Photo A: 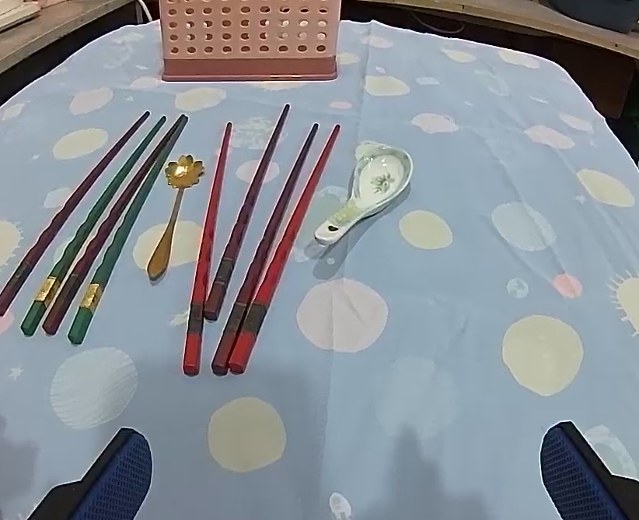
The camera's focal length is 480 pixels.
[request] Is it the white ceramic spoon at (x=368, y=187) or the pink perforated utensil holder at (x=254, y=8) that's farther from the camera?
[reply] the pink perforated utensil holder
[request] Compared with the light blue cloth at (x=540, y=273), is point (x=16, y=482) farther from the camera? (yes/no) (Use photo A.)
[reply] no
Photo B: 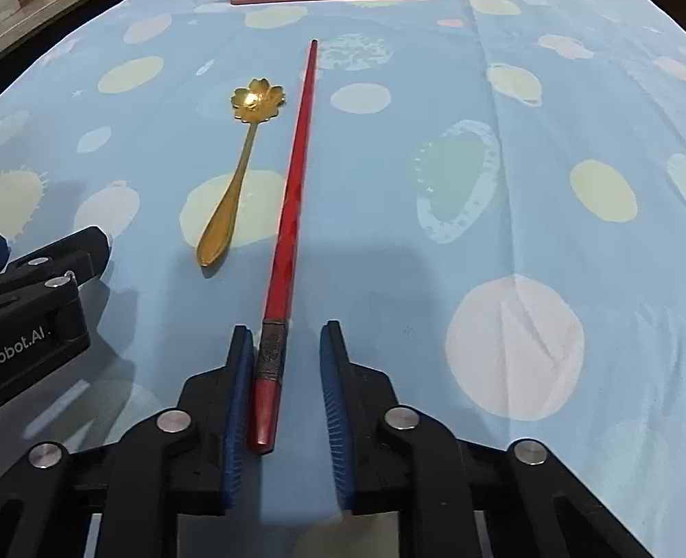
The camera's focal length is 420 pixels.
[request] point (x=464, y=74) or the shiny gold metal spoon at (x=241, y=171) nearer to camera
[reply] the shiny gold metal spoon at (x=241, y=171)
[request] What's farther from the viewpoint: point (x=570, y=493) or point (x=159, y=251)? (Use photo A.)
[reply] point (x=159, y=251)
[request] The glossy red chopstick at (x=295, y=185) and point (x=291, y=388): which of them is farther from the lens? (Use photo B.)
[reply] the glossy red chopstick at (x=295, y=185)
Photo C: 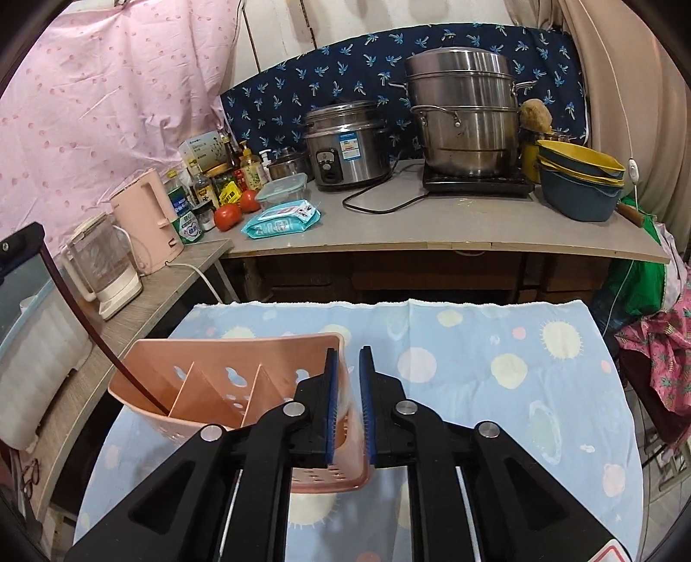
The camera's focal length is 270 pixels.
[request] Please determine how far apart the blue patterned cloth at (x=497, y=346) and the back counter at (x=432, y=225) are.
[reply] ~28.6 centimetres
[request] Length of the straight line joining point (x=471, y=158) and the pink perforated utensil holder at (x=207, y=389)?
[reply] ~64.5 centimetres
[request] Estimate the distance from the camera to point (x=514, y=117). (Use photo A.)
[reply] ~42.8 centimetres
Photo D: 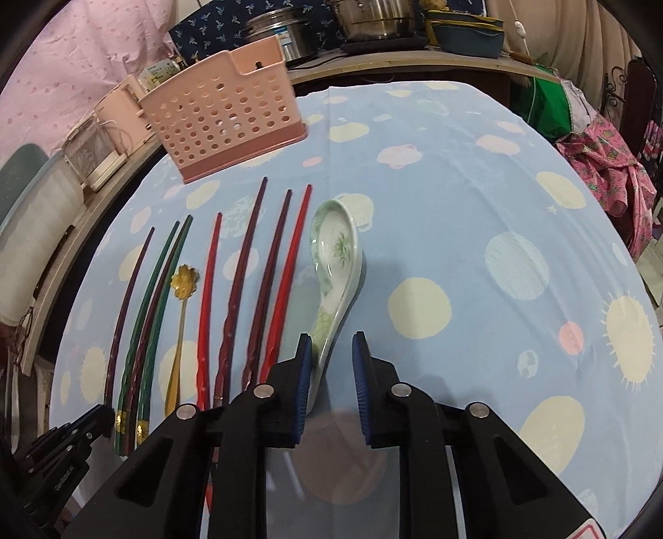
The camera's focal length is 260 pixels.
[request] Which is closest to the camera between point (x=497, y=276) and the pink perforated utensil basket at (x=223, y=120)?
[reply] point (x=497, y=276)
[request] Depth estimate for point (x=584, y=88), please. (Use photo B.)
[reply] ~20.2 centimetres
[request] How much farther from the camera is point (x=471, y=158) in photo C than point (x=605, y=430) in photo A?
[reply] 32.3 centimetres
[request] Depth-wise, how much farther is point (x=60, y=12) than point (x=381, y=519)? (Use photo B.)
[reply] ~26.2 centimetres
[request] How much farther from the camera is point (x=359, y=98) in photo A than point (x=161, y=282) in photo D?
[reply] 24.5 centimetres
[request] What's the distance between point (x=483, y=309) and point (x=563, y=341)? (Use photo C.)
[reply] ~12.3 centimetres
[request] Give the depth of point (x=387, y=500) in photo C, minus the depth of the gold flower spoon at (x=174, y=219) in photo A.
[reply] -12.7 centimetres
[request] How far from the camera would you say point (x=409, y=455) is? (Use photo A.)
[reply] ~18.8 centimetres
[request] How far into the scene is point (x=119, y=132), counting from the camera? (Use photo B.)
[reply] ~20.6 centimetres
